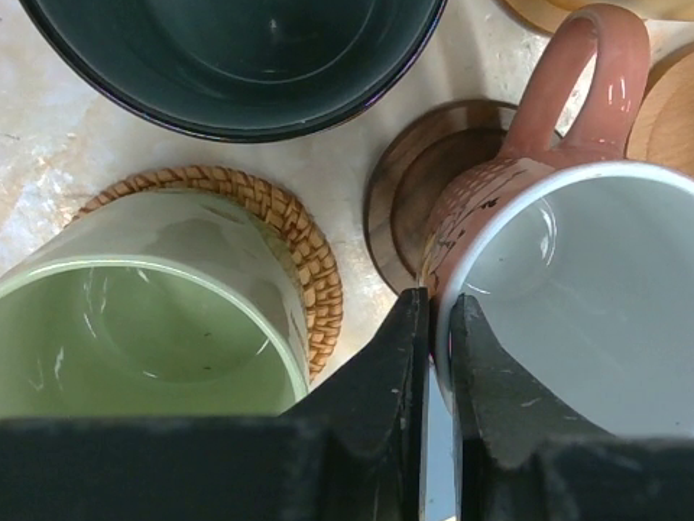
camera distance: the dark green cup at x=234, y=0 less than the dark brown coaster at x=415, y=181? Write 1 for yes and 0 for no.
1

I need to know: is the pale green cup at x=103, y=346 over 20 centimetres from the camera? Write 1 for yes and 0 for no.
1

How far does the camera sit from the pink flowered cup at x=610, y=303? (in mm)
About 182 millimetres.

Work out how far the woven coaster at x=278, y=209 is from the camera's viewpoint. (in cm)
About 23.7 centimetres.

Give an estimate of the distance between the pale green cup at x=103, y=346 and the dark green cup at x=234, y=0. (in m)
About 0.129 metres.

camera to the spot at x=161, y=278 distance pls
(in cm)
About 23.5 centimetres.

